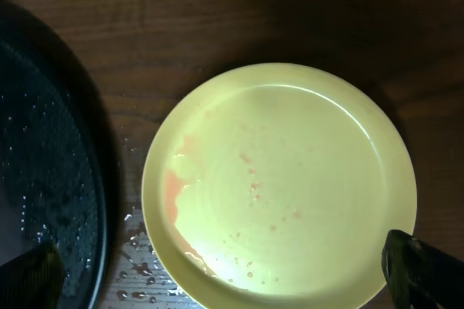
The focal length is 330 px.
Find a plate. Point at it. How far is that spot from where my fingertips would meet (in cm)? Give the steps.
Where the fingertips would meet: at (212, 263), depth ≈ 9.5 cm
Plate: at (279, 184), depth ≈ 24.4 cm
Forward = object depth - fingertip depth = 24.4 - 9.5 = 14.9 cm
Right of the fingertips ≈ 5.0 cm
Down from the fingertips ≈ -0.5 cm
Total distance = sqrt(forward^2 + right^2 + down^2) = sqrt(14.9^2 + 5.0^2 + (-0.5)^2) = 15.7 cm
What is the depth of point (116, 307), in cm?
27.1
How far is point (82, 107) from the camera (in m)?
0.269
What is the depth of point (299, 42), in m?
0.246
